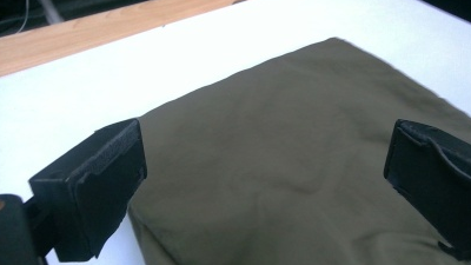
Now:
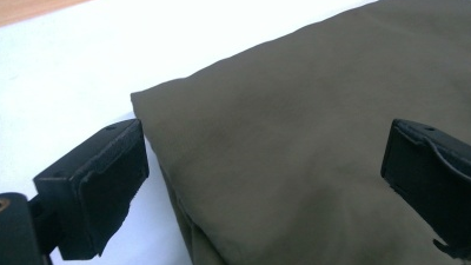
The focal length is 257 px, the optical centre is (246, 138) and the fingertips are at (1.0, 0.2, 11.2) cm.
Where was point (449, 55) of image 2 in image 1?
[343, 90]
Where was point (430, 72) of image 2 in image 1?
[329, 103]
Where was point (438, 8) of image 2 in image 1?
[337, 56]
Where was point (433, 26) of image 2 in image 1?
[334, 69]
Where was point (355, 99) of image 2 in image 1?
[272, 126]
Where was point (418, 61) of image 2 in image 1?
[321, 96]
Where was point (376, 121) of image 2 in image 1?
[288, 142]
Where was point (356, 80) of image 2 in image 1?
[273, 112]
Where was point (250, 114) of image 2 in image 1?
[187, 141]
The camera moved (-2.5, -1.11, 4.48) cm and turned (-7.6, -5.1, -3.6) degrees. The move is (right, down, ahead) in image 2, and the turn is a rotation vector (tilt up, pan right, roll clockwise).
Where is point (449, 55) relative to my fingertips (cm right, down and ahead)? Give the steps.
Same point in image 1: (343, 90)
Lens distortion: small
Without the rotation = (343, 90) rotated by (7.6, 5.1, 3.6) degrees = (378, 58)
Shift in x = 378 - 449 = -71 px
Pixels from centre = 378 - 246 = 132 px
Depth = (focal length * move right - pixels from centre * move ahead) / shift = (257 * (-2.5) - 132 * 4.48) / (-71) = (-642.5 - 591.36) / (-71) = -1233.86 / (-71) = 17.4 cm
Right of the camera: about 14.0 cm
Down from the camera: about -5.6 cm
From the fingertips = (right, down, depth) - fingertips = (14.0, -5.6, 17.4) - (1.0, 0.2, 11.2) = (13.0, -5.8, 6.2) cm
Would closing now pinch that exact spot? no
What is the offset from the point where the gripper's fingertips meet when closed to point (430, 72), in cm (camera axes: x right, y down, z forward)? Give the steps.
Same point in image 1: (329, 103)
Lens distortion: small
Without the rotation = (329, 103) rotated by (7.6, 5.1, 3.6) degrees = (361, 72)
Shift in x = 361 - 430 = -69 px
Pixels from centre = 361 - 246 = 115 px
Depth = (focal length * move right - pixels from centre * move ahead) / shift = (257 * (-2.5) - 115 * 4.48) / (-69) = (-642.5 - 515.2) / (-69) = -1157.7 / (-69) = 16.8 cm
Right of the camera: about 12.2 cm
Down from the camera: about -4.4 cm
From the fingertips = (right, down, depth) - fingertips = (12.2, -4.4, 16.8) - (1.0, 0.2, 11.2) = (11.2, -4.6, 5.6) cm
Would closing now pinch that exact spot? no
